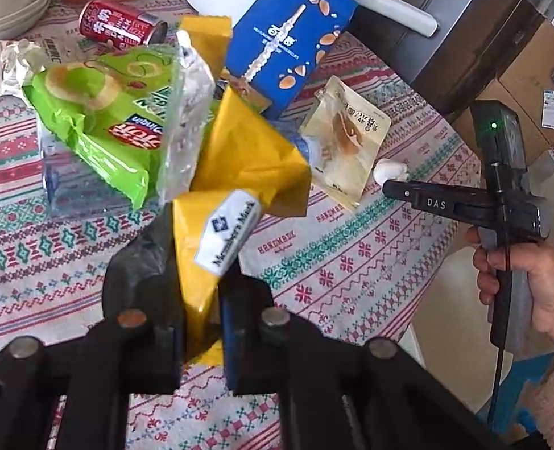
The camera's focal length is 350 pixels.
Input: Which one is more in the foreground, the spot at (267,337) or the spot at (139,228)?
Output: That would be the spot at (267,337).
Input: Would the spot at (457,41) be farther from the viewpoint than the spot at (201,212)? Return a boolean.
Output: True
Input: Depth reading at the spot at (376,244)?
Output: It's 34.0 cm away.
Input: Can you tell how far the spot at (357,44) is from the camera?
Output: Maybe 52.8 cm.
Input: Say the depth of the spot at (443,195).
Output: Close to 26.5 cm.
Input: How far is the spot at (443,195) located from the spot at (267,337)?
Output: About 23.7 cm.
